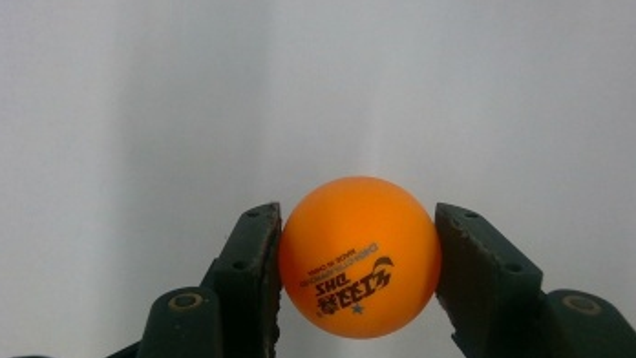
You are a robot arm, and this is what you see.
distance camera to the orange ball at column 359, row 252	73 millimetres.
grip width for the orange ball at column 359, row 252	33 millimetres.
